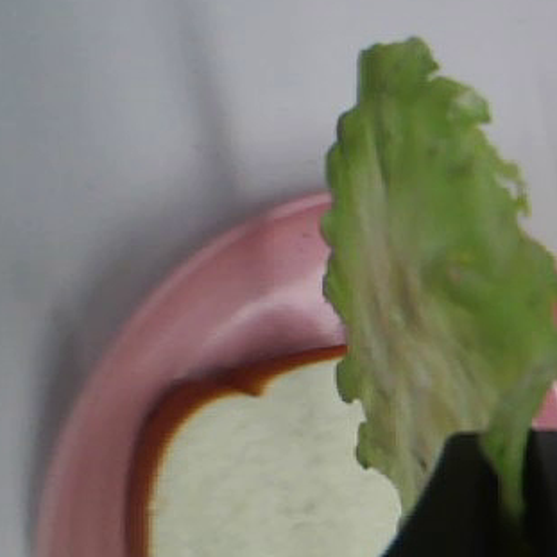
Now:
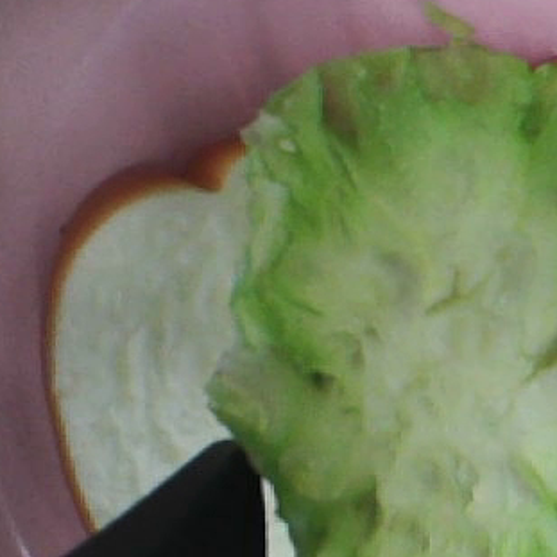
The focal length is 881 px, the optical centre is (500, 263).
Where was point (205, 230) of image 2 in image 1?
[248, 418]
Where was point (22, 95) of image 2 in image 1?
[150, 336]
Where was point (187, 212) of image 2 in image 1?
[240, 408]
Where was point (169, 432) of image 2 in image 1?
[208, 539]
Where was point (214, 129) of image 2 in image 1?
[241, 359]
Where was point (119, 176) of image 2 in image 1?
[187, 384]
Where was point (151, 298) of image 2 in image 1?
[214, 456]
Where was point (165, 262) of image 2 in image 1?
[225, 436]
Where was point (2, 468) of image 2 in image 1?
out of view
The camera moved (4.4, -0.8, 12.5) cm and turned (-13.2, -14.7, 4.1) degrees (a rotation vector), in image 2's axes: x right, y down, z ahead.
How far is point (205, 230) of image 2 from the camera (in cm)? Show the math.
Match in image 1: (248, 418)
Lens distortion: small
With the camera's turn undone = (248, 418) rotated by (13.2, 14.7, -4.1) degrees = (487, 219)
Parallax in x = 487 - 205 = 282 px
Pixels from centre = 487 - 500 = -13 px
Depth = (focal length * move right - pixels from centre * move ahead) / parallax = (881 * 4.4 - (-13) * 12.5) / 282 = (3876.4 - (-162.5)) / 282 = 4038.9 / 282 = 14.3 cm
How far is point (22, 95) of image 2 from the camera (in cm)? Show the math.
Match in image 1: (150, 336)
Lens distortion: too large to triangulate
Estimated depth ≈ 14.4 cm
